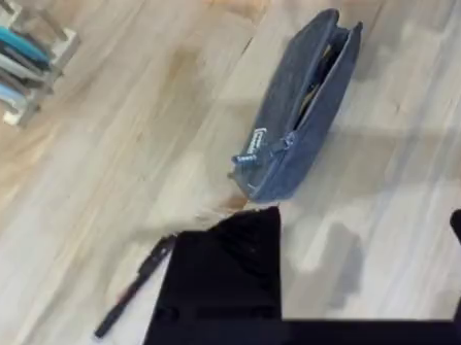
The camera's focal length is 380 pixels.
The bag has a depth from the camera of 381 millimetres.
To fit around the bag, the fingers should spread 84 millimetres.
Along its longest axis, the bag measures 217 millimetres.
